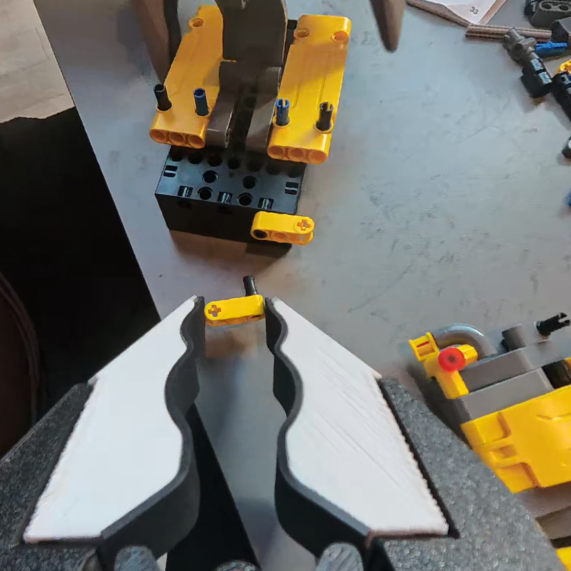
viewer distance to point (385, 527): 61 mm
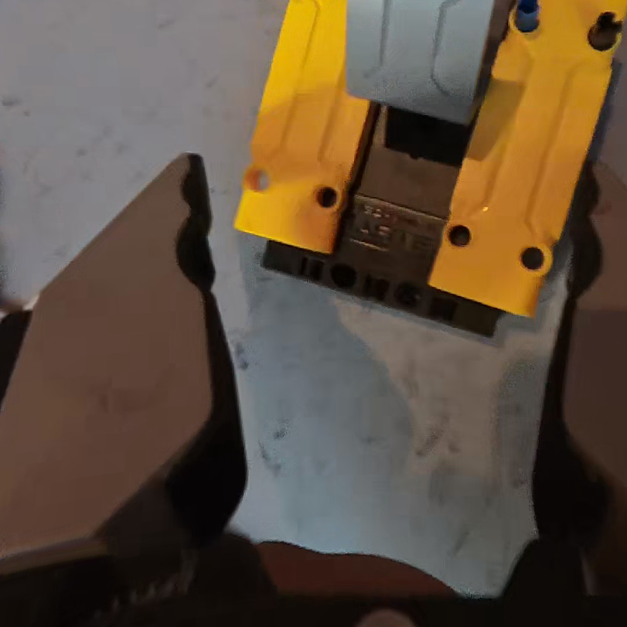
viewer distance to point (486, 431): 164 mm
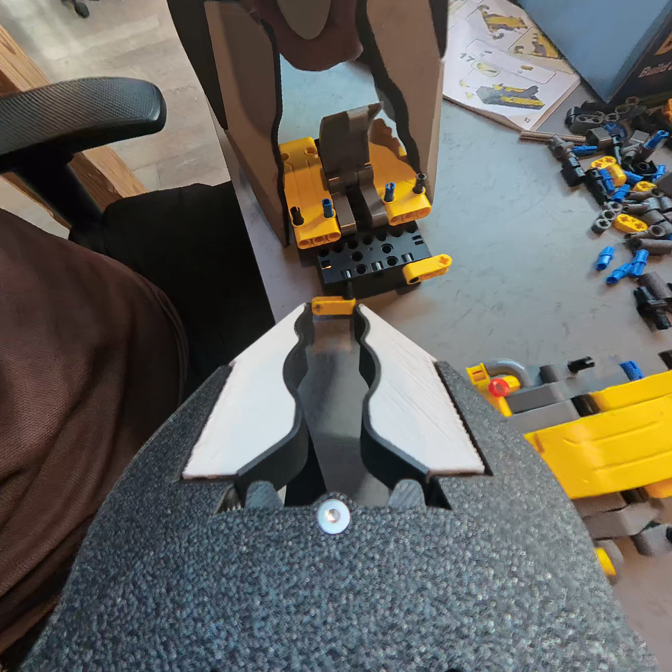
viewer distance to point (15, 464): 146 mm
